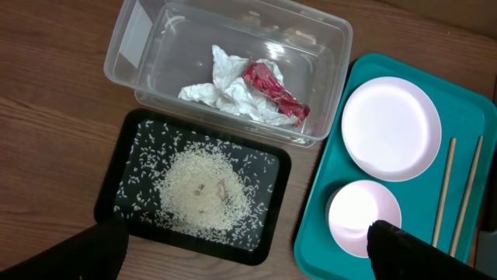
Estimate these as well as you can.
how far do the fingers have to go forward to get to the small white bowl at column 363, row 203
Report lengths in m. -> 0.281
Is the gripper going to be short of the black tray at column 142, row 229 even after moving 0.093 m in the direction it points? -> Yes
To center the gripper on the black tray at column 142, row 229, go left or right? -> left
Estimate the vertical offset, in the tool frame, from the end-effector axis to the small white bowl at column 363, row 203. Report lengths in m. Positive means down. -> 0.224
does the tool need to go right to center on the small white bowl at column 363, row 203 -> Yes
